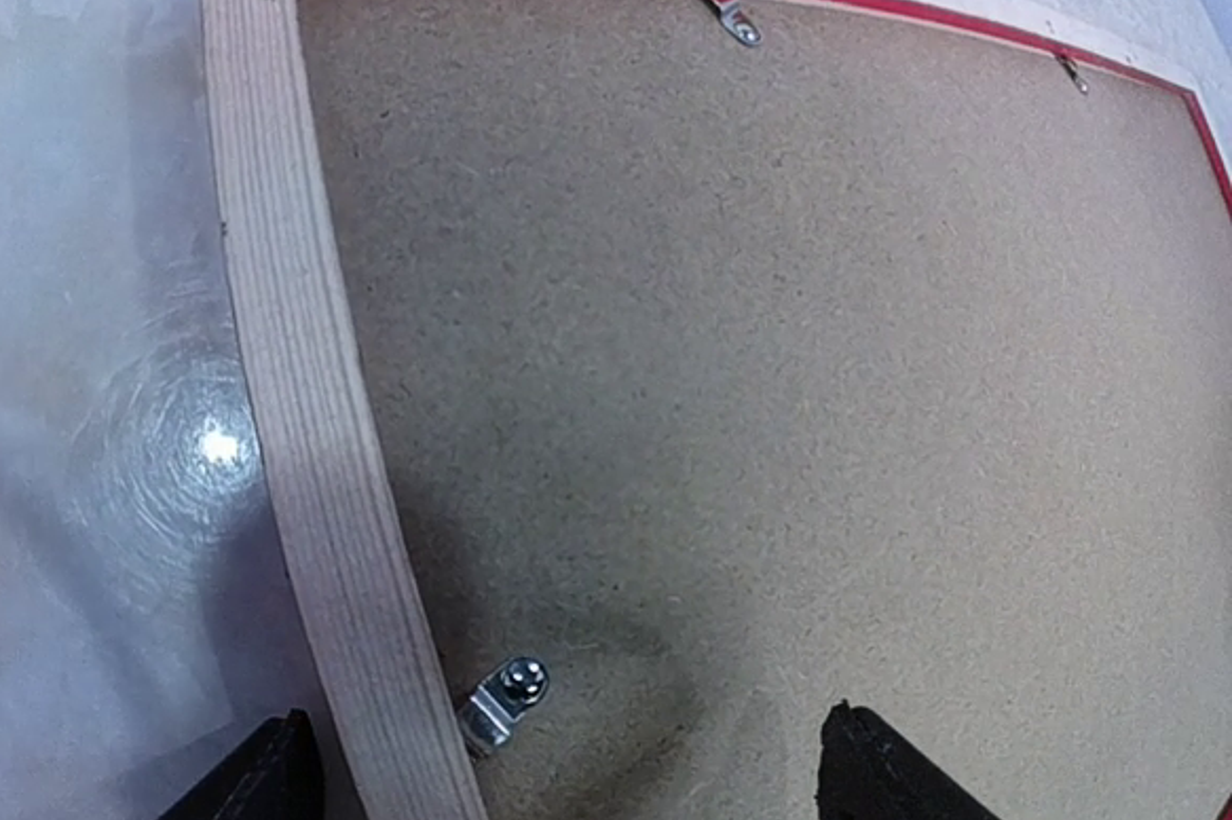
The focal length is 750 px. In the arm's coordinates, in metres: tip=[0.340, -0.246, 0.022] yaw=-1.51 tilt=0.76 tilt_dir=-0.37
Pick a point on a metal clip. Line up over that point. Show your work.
Metal clip: pixel (510, 692)
Where the gripper would land: (551, 747)
Offset right in the image ~ -0.005 m
Offset up in the image ~ 0.009 m
Image right, in the arm's axes = (cos(yaw), sin(yaw)) = (cos(-1.51), sin(-1.51)) = (0.061, -0.998)
Image up, in the arm's axes = (-sin(yaw), cos(yaw)) = (0.998, 0.061)
Move = offset right * image right + offset up * image up = -0.005 * (0.061, -0.998) + 0.009 * (0.998, 0.061) = (0.009, 0.006) m
Target = tip + move = (0.340, -0.246) + (0.009, 0.006) = (0.349, -0.240) m
Length of the move = sqrt(0.009**2 + 0.006**2) = 0.011 m
Already lined up (within 0.02 m)? 0.011 < 0.02, so yes
